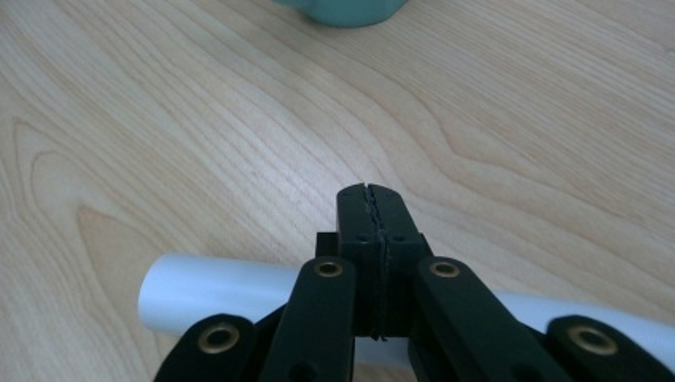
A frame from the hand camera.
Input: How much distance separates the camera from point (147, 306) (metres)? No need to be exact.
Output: About 0.11 m.
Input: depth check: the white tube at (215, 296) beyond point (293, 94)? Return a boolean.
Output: False
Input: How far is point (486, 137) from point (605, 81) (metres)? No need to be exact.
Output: About 0.06 m.
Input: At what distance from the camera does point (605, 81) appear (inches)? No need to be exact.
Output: About 6 in.
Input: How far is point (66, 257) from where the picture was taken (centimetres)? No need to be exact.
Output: About 14 cm.
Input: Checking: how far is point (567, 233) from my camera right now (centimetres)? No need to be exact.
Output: About 12 cm.
